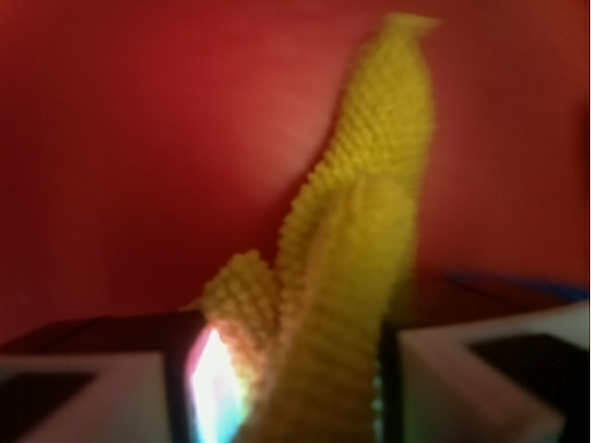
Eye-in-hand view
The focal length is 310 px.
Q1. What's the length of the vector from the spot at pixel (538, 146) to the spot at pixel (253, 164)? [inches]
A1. About 3 inches.

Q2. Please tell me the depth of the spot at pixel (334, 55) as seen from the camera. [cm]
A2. About 7 centimeters.

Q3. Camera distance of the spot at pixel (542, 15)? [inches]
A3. About 3 inches.

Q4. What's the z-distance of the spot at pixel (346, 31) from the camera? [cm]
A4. About 7 centimeters.

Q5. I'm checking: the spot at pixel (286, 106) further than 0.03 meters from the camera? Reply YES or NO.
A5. YES.

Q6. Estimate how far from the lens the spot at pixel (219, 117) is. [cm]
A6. About 7 centimeters.

